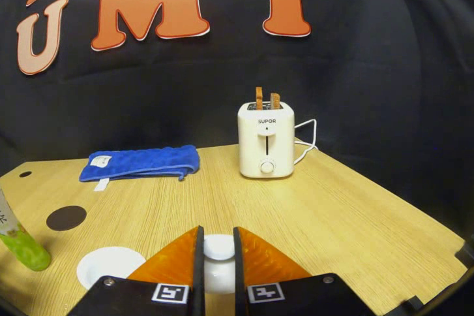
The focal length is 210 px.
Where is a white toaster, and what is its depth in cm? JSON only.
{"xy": [264, 126], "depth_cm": 41.6}
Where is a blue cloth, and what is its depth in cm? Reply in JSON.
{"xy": [154, 162], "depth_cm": 53.8}
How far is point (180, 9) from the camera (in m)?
0.522
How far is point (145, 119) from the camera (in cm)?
63.9
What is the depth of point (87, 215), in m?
0.329
